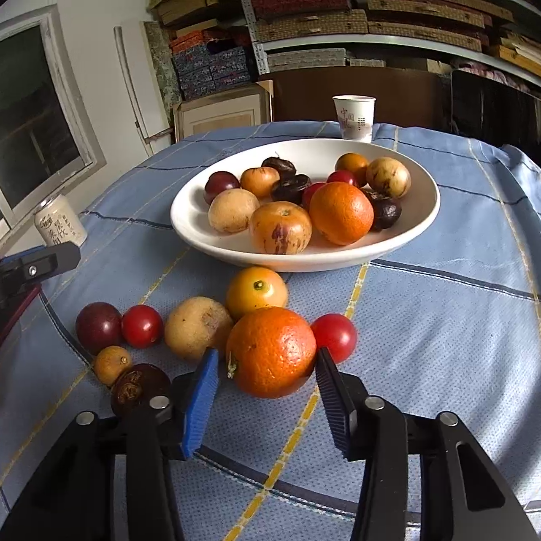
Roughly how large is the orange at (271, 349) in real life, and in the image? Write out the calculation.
Physical span: about 4.2 cm
Opposite edges: (271, 307), (271, 398)
Apparent span = 398 - 307 = 91 px
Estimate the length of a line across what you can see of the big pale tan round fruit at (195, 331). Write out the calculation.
Physical span: about 3.8 cm
Opposite edges: (186, 359), (208, 297)
Apparent span = sqrt((208 - 186)^2 + (359 - 297)^2) = 66 px
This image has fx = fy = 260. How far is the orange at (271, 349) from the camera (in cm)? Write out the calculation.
Distance from the camera = focal length * physical span / apparent span = 260 * 4.2 / 91 = 12.0 cm
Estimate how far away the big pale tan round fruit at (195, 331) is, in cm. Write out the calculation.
Distance from the camera = focal length * physical span / apparent span = 260 * 3.8 / 66 = 15.0 cm
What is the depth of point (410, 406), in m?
0.112
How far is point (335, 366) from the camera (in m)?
0.100
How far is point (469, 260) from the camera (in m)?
0.168
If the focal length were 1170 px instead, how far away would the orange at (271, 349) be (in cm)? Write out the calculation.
Distance from the camera = focal length * physical span / apparent span = 1170 * 4.2 / 91 = 54.0 cm
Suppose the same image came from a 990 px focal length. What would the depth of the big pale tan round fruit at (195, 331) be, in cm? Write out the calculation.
Distance from the camera = focal length * physical span / apparent span = 990 * 3.8 / 66 = 57.0 cm
